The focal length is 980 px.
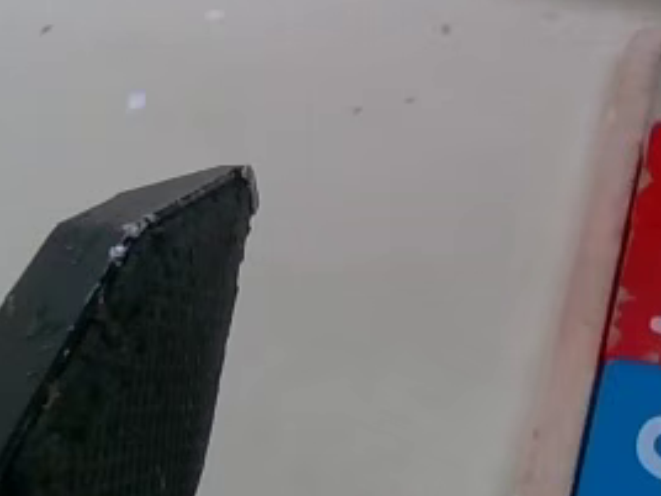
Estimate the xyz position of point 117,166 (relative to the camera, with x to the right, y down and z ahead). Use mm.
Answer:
(-48, -19, 229)

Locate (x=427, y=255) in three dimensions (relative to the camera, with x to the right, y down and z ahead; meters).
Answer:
(0.020, 0.002, 0.202)

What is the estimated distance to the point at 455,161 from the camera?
21.6 centimetres

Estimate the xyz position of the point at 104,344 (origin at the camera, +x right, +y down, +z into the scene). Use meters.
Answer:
(-0.016, 0.007, 0.073)

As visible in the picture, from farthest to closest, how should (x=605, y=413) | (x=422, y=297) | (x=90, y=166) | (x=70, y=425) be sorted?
(x=90, y=166) → (x=422, y=297) → (x=605, y=413) → (x=70, y=425)

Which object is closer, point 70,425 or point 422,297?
point 70,425

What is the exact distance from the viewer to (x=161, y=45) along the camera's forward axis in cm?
25.2

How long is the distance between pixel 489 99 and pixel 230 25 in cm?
7.3

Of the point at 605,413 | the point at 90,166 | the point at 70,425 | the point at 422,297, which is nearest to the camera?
the point at 70,425

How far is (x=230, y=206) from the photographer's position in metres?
0.096

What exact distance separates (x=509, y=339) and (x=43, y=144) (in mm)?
120

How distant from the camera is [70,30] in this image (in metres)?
0.260

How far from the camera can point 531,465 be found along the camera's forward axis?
0.168 meters

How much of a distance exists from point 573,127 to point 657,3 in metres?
0.051

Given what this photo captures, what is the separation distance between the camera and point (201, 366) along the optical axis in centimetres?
9.0

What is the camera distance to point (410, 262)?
20.2cm

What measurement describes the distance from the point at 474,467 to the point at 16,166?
12.7 centimetres

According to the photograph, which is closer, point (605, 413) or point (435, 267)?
point (605, 413)

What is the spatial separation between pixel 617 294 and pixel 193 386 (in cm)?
11.3

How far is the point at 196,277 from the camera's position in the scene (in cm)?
8.8

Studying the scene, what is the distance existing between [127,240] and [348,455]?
11.0cm

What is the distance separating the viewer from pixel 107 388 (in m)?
0.073

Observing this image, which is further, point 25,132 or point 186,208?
point 25,132
